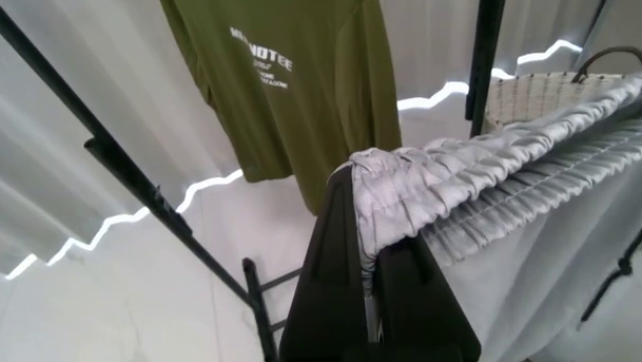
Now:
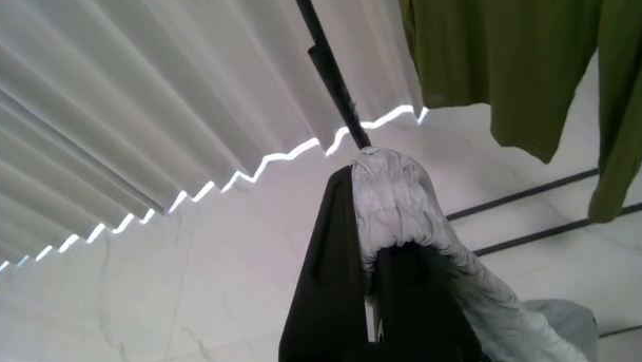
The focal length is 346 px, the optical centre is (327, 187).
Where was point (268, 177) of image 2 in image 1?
[108, 244]
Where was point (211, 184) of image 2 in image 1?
[32, 257]
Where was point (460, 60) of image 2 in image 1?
[264, 142]
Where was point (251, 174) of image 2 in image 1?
[87, 241]
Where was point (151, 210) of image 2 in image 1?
out of view
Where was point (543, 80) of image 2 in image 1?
[325, 166]
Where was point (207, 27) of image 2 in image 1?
[8, 86]
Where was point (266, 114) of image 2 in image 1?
[100, 175]
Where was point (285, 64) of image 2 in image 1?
[116, 125]
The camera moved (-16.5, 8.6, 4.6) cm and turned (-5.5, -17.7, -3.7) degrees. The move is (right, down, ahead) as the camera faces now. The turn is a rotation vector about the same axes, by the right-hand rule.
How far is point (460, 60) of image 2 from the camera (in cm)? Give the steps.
In image 1: (264, 142)
Lens distortion: small
With the camera's turn undone = (264, 142) rotated by (5.5, 17.7, 3.7) degrees = (376, 107)
Parallax in x = 376 - 460 = -84 px
Pixels from centre = 376 - 327 = 49 px
Depth = (focal length * move right - pixels from centre * move ahead) / parallax = (346 * (-16.5) - 49 * 4.6) / (-84) = (-5709 - 225.4) / (-84) = -5934.4 / (-84) = 70.6 cm
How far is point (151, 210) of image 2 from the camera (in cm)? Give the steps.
In image 1: out of view, so can't triangulate
Estimated depth: about 171.7 cm
